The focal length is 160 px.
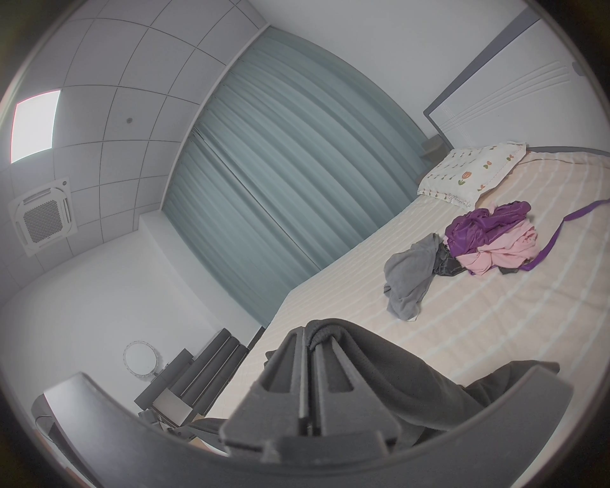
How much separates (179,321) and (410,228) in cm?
306.7

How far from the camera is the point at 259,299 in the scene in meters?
2.388

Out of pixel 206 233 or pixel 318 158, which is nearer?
pixel 318 158

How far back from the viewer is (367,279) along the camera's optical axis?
765 mm

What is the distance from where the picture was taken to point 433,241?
470mm

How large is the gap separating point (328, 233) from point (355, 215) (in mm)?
334

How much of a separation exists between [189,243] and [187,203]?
0.692 metres

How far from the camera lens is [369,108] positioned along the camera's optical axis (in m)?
1.172

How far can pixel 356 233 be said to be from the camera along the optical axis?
1616 mm

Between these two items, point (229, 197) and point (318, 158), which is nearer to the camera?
point (318, 158)

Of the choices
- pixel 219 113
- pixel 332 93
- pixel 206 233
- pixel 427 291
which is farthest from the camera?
pixel 206 233

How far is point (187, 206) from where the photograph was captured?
86.70 inches

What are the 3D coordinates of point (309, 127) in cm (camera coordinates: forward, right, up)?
(137.9, 5.2, 111.9)

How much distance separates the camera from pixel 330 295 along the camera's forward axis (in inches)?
37.32

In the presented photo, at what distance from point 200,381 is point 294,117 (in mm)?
3201

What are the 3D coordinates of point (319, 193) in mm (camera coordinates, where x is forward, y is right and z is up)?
(1586, 145, 504)

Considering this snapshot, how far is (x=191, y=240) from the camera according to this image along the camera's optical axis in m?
2.436

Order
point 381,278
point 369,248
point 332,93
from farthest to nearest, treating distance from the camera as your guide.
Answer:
1. point 332,93
2. point 369,248
3. point 381,278

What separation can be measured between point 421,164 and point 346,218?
2.935 feet

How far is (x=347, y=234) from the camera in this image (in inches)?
64.93

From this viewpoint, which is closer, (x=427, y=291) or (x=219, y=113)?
(x=427, y=291)

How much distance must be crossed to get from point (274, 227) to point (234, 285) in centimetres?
127.8

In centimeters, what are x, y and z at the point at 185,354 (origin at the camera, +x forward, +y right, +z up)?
(158.5, -153.7, -141.4)
